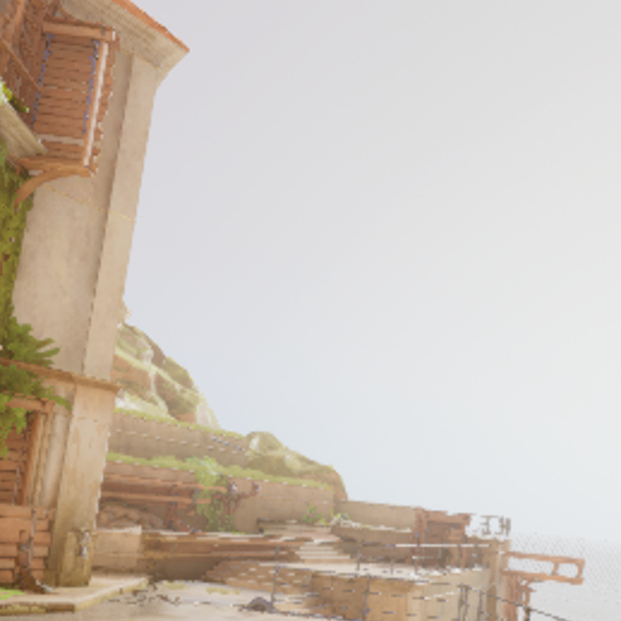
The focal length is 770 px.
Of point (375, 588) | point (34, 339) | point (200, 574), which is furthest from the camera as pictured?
point (200, 574)

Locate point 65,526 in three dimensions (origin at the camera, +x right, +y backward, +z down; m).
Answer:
(-5.12, -17.17, 4.78)

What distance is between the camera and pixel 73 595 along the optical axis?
15479mm

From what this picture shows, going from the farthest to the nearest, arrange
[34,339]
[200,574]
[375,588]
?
[200,574]
[375,588]
[34,339]

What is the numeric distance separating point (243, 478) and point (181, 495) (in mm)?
2653

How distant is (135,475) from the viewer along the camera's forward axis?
24154mm

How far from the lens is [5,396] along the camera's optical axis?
16576 millimetres

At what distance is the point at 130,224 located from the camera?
762 inches

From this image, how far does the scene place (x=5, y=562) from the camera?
53.3ft

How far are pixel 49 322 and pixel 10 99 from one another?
14.7 feet

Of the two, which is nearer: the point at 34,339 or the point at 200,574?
the point at 34,339

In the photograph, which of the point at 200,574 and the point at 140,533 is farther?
the point at 200,574

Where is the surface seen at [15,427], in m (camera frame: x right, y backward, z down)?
(-5.94, -16.99, 2.60)

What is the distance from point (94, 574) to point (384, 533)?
1249 cm

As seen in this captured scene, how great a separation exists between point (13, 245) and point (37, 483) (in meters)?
4.93

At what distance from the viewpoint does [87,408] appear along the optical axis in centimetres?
1786

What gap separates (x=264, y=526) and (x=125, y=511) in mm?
5874

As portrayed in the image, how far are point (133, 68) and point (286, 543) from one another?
45.5ft

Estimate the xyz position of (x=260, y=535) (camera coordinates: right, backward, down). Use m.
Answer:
(-1.62, -26.45, 7.95)

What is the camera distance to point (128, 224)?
19326 mm

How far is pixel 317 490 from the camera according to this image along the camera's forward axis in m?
29.9

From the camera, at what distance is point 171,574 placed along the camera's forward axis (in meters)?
21.4
